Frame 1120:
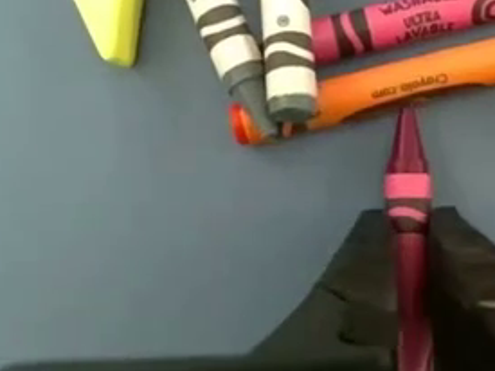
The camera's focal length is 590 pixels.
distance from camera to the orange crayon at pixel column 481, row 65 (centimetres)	10.0
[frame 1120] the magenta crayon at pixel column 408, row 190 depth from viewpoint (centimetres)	10.1
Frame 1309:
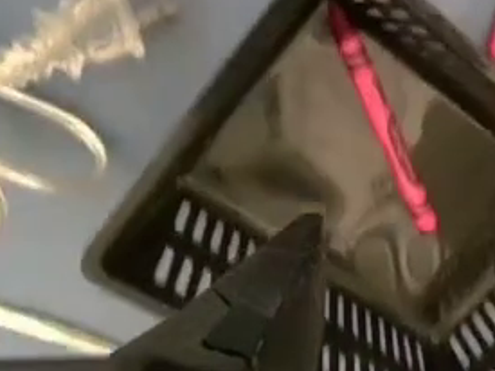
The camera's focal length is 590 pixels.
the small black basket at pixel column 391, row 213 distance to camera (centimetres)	21.7
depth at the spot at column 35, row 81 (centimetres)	20.0
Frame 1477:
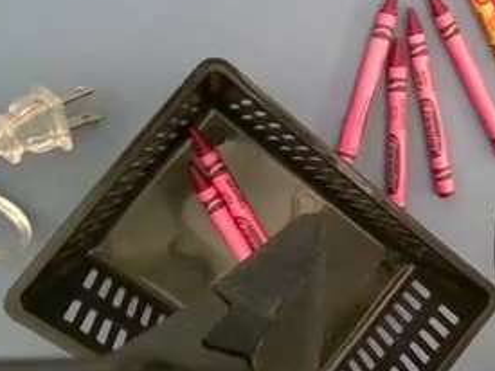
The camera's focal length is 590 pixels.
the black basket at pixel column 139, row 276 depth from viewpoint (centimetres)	27.0
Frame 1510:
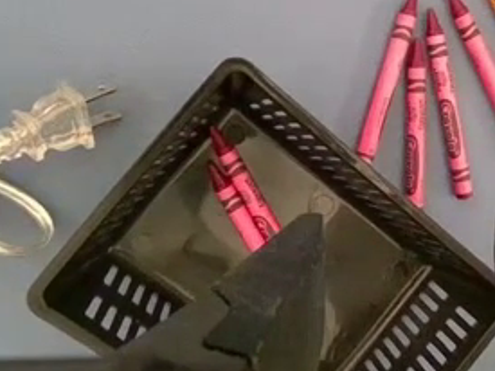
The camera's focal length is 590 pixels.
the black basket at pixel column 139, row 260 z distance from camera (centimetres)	27.0
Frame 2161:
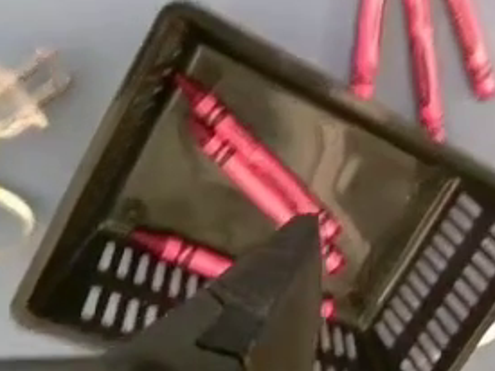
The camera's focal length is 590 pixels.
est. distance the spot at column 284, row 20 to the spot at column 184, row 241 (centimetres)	9.7
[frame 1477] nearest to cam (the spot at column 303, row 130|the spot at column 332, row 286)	spot at column 303, row 130
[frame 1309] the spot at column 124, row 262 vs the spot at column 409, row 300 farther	spot at column 409, row 300
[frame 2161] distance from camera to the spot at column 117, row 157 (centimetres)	20.5
